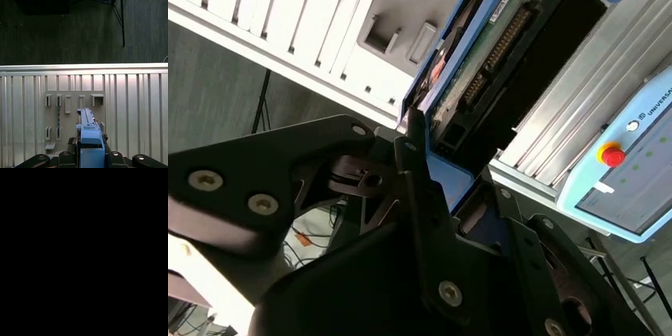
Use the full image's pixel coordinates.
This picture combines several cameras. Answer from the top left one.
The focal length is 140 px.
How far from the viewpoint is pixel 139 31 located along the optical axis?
52.28 inches

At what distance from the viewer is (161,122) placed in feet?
1.609

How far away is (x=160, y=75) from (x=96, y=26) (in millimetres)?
969

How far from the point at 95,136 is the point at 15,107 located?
0.419 m

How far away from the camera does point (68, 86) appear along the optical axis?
47.6cm

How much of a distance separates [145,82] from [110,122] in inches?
7.27

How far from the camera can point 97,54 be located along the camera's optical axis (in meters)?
1.304

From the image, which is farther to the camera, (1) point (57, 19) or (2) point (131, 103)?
(1) point (57, 19)

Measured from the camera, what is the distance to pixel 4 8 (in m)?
1.273

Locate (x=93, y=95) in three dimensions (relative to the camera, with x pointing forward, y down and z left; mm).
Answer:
(441, 37, -30)

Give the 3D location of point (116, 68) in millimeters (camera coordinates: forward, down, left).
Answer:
(486, -54, -113)

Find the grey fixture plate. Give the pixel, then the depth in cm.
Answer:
(72, 101), 46.4 cm

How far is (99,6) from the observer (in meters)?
1.315

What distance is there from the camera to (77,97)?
46.5 centimetres

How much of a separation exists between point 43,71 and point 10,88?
0.126 metres

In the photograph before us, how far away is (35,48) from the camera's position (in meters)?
1.280

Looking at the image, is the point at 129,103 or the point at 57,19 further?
the point at 57,19
